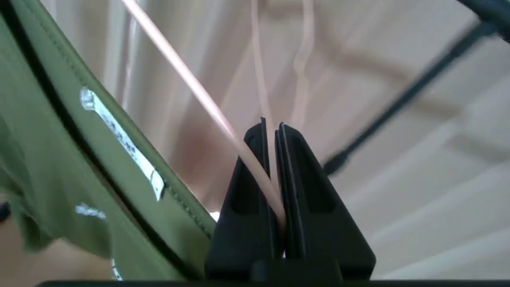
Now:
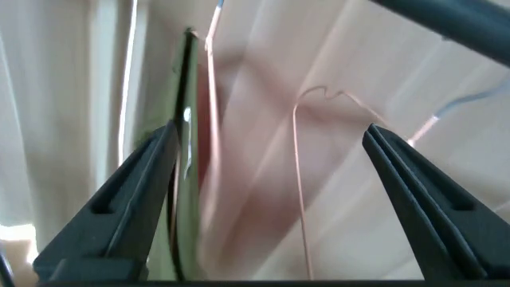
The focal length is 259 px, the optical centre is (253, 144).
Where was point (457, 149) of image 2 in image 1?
[378, 31]
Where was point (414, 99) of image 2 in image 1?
out of view
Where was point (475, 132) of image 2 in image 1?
[390, 15]
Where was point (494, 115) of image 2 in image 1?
out of view
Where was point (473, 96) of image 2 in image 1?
out of view
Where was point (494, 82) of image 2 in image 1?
out of view
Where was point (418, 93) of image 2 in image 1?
out of view
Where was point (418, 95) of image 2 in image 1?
out of view
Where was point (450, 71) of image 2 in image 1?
out of view
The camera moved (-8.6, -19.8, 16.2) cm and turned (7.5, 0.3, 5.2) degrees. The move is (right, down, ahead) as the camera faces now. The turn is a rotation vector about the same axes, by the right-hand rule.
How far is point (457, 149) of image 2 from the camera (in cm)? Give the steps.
Same point in image 1: (378, 31)
Lens distortion: small
With the camera's turn undone = (378, 31) rotated by (-7.5, -0.3, -5.2) degrees = (362, 60)
Disparity in x = 362 - 457 = -95 px
Pixels from centre = 362 - 253 = 109 px
Depth = (focal length * move right - pixels from centre * move ahead) / disparity = (259 * (-8.6) - 109 * 16.2) / (-95) = (-2227.4 - 1765.8) / (-95) = -3993.2 / (-95) = 42.0 cm
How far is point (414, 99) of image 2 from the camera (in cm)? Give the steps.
Same point in image 1: out of view, so can't triangulate
Depth by eye ~ 38.3 cm
